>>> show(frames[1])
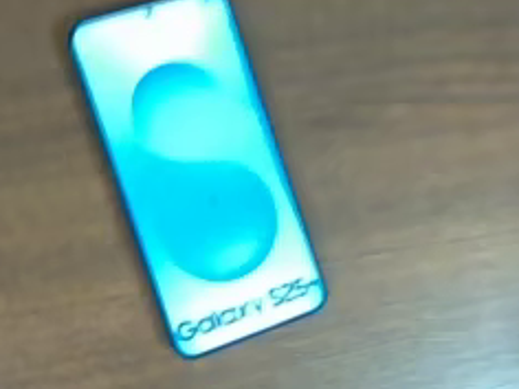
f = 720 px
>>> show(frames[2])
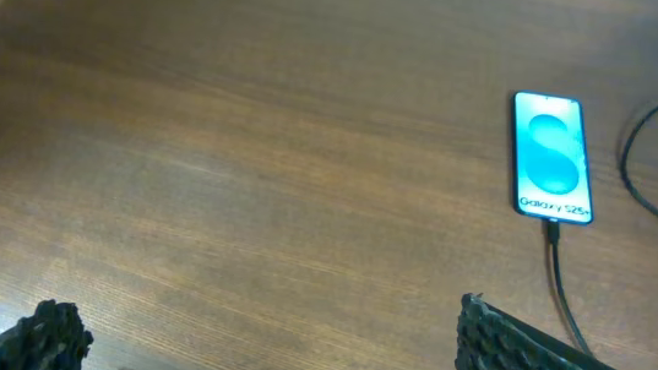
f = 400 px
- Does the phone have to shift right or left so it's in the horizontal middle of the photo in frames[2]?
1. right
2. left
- 2
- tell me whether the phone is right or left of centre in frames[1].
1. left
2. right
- 1
